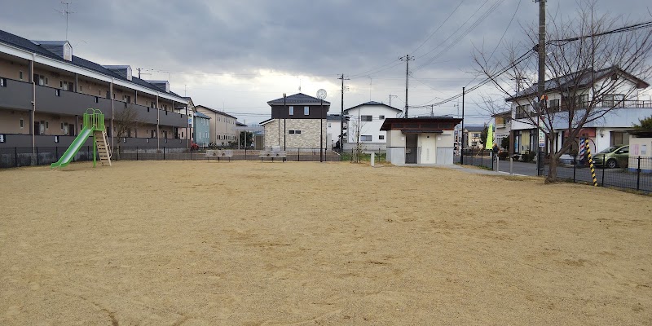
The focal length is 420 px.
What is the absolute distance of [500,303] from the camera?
168 inches

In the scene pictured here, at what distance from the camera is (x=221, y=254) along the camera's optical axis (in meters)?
6.04

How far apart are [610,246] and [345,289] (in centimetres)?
475

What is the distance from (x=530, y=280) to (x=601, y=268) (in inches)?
50.2

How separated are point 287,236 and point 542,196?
9.02 metres

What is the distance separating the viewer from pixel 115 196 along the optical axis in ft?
38.9

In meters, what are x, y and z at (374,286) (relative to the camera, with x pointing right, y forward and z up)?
(0.55, 4.76, -1.39)

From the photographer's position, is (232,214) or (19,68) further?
(19,68)

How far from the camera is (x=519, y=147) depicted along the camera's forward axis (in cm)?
4475

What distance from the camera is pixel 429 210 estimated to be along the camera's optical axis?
10.1 meters

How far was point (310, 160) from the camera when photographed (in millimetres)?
33531

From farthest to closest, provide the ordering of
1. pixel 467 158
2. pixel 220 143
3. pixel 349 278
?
pixel 220 143, pixel 467 158, pixel 349 278

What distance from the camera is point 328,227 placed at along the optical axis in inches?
315

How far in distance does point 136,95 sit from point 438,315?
39089 mm

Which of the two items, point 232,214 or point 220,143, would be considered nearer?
point 232,214

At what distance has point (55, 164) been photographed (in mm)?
21688

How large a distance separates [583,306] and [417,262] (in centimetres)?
201

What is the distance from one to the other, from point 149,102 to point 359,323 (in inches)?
1738

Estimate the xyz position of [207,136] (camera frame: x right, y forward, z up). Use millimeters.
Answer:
(-19801, 70375, 4423)

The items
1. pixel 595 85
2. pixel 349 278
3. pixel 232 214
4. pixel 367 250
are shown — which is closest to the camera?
pixel 349 278

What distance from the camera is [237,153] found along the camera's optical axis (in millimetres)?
41531

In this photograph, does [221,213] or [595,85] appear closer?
[221,213]

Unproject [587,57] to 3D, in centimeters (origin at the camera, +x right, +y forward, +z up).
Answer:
(919, 1483, 371)
